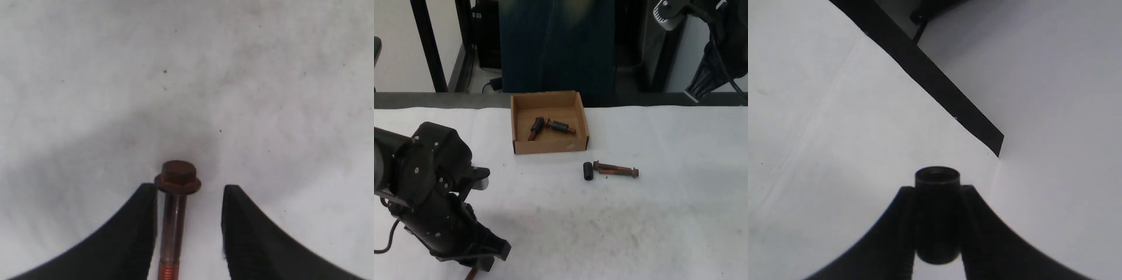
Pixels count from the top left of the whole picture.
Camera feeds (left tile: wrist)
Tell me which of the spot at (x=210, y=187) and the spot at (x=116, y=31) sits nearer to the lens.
The spot at (x=116, y=31)
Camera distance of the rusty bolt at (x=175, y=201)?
Roughly 0.124m
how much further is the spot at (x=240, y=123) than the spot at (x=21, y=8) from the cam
Roughly 0.033m
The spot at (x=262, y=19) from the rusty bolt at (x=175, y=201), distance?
Roughly 0.089m
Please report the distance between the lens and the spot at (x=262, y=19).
Roughly 0.130m
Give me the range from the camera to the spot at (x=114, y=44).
Roughly 0.115m
